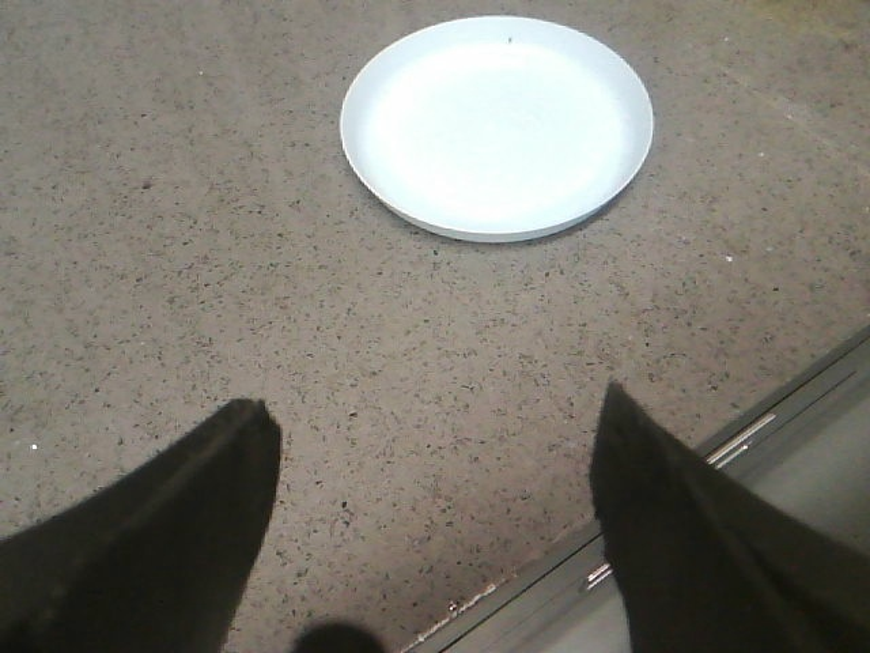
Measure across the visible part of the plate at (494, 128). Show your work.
True size ≈ 18.1 cm
Edges: (340, 129), (653, 129)
Apparent size = 653 - 340 = 313 px
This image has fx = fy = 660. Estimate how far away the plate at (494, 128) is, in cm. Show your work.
Depth = focal length × true size / apparent size = 660 × 18.1 / 313 = 38.2 cm
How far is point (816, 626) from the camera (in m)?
0.063
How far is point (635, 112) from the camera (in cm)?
39.6
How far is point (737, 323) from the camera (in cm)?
33.2
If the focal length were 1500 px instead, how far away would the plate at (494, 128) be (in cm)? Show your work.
Depth = focal length × true size / apparent size = 1500 × 18.1 / 313 = 86.7 cm
